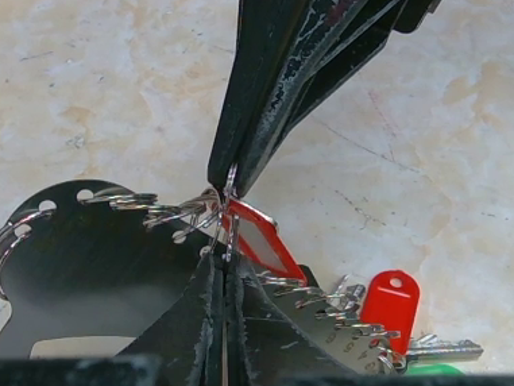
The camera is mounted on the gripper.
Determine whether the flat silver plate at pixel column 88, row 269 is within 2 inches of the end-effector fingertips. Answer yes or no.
Yes.
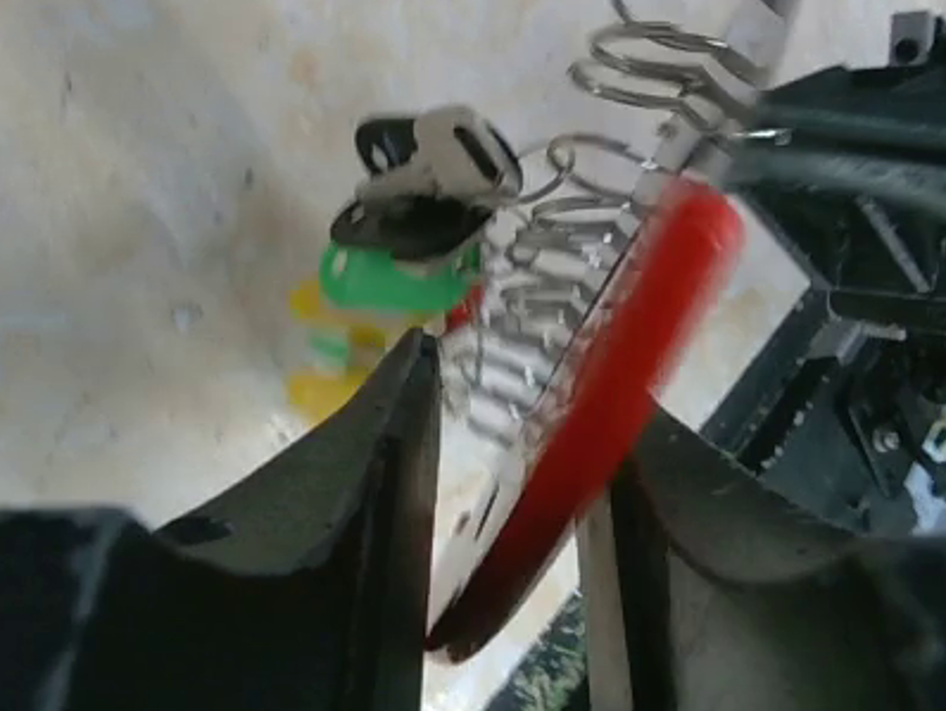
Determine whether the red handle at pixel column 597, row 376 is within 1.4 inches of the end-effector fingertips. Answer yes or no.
No.
